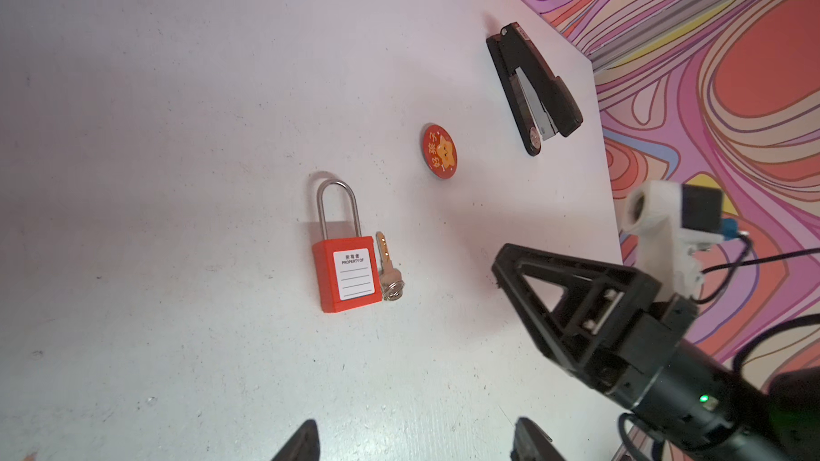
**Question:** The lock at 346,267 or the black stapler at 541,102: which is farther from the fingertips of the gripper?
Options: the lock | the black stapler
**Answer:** the black stapler

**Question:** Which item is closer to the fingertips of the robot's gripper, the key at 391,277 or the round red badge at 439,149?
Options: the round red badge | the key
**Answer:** the key

